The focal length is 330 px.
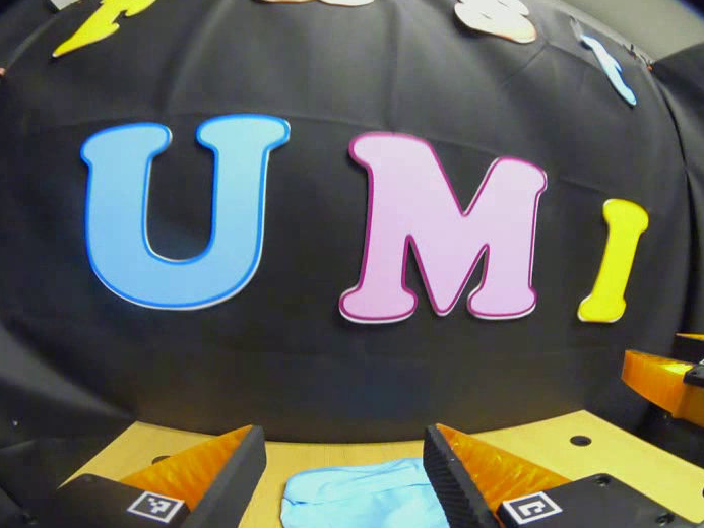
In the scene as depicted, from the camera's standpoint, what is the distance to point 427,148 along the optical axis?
459 mm

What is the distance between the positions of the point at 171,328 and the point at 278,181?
0.277 meters

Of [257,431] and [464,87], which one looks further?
[464,87]

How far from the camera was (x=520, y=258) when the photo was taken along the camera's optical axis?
0.502 metres

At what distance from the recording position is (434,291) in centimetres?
47.4

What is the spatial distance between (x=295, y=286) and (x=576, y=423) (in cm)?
74.9

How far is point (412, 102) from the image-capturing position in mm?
453

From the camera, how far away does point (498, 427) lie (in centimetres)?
56.4

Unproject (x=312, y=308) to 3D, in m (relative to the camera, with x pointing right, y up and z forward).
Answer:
(-0.055, -0.068, 0.445)

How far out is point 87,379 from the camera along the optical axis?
403 millimetres

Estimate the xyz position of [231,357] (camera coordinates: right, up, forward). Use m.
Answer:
(-0.176, -0.152, 0.436)

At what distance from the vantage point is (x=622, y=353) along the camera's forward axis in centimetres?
59.9

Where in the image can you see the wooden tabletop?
(613, 467)

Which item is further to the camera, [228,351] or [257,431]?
[228,351]

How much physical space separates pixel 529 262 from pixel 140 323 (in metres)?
0.628

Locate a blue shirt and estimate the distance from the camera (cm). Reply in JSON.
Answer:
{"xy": [364, 526], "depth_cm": 30.3}

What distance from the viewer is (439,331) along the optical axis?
486 mm

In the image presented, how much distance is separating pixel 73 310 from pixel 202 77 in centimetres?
44.8

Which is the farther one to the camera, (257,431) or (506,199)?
(506,199)
